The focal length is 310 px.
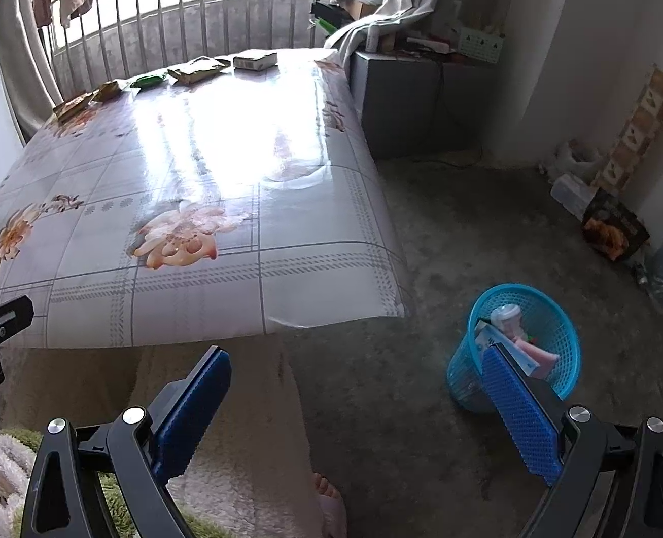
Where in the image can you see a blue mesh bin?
(522, 357)

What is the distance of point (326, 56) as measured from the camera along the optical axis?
55.4 centimetres

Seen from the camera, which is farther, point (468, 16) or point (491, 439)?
point (468, 16)

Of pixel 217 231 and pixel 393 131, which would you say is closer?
pixel 217 231

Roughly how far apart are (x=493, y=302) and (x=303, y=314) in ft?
1.599

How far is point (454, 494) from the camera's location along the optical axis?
0.482 metres

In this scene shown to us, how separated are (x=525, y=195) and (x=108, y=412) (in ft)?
4.550

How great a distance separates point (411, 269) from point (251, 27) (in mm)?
2047

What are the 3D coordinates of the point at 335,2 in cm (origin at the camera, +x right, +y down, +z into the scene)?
(-1.7, -145.9, 124.5)

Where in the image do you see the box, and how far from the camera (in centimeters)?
[253, 60], 45.3 centimeters

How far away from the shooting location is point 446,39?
2.876 ft

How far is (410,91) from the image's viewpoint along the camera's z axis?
0.894 m

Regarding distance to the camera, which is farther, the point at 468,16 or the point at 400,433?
the point at 468,16

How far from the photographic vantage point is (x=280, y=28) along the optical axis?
1.698 metres

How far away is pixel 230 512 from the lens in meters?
0.187

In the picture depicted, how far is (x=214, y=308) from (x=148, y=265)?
0.251 feet

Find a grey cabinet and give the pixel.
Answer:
[415,99]

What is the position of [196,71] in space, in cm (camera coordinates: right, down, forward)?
(-25.7, -36.1, 45.2)

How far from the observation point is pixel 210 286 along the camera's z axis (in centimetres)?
21.3

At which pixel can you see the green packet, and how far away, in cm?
(147, 80), 46.0 cm

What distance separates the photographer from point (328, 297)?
21.1 centimetres
